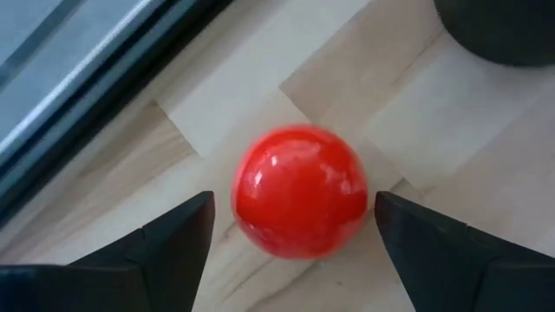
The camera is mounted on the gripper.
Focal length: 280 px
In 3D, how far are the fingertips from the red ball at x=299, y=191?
approximately 8 millimeters
